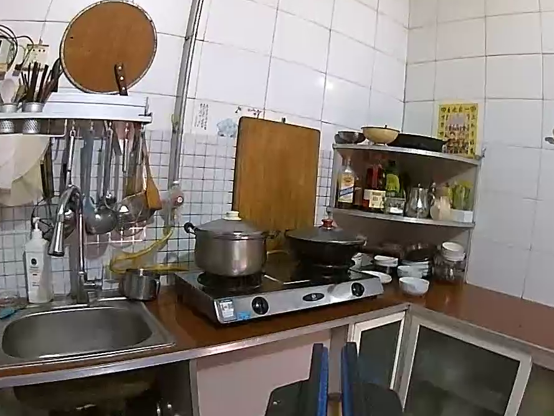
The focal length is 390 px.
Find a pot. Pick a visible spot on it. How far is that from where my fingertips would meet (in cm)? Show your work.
Where the fingertips would meet: pixel (332, 361), depth ≈ 13.1 cm
Pot: pixel (231, 247), depth ≈ 117.0 cm
Forward = object depth − fingertip depth = 117.0 − 13.1 = 103.9 cm
Right of the fingertips ≈ -31.6 cm
Down from the fingertips ≈ -7.5 cm
Straight-line distance = √(forward² + right² + down²) = √(103.9² + (-31.6)² + (-7.5)²) = 108.9 cm
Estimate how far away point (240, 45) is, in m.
1.41
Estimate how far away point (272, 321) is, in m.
1.17
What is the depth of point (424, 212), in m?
1.82
